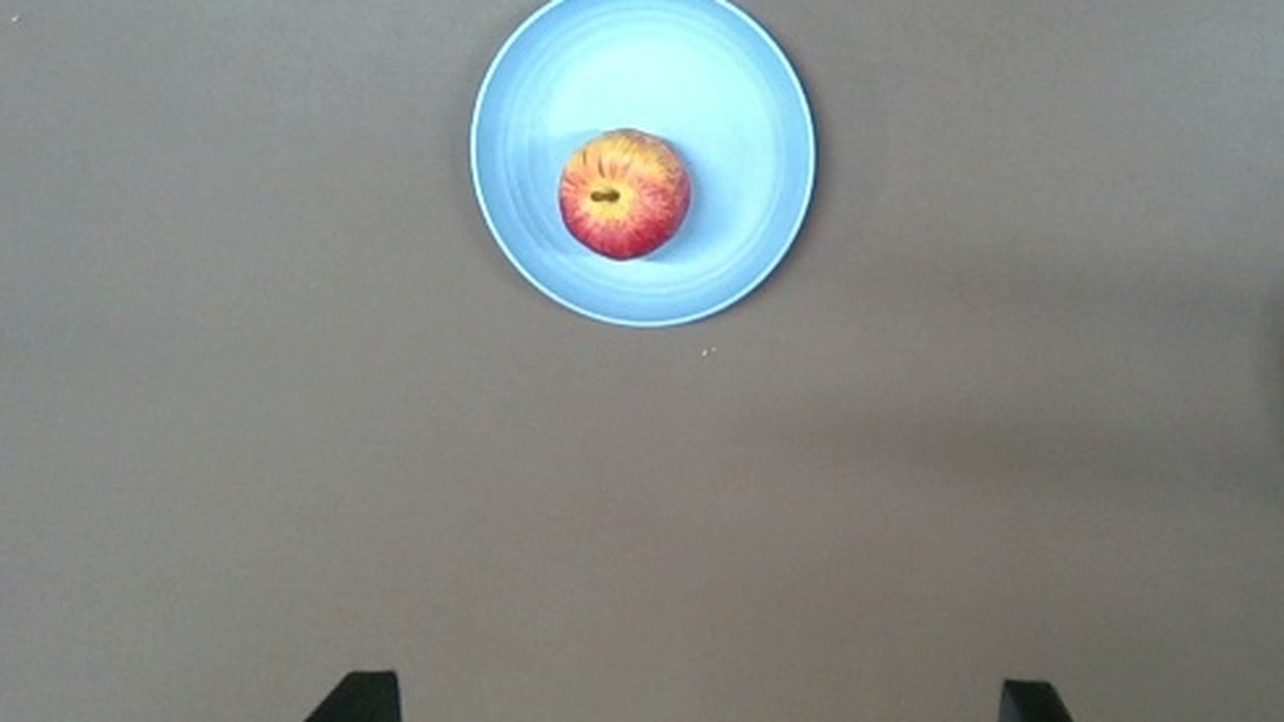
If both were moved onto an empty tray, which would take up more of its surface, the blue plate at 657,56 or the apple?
the blue plate
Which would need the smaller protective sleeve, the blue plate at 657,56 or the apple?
the apple
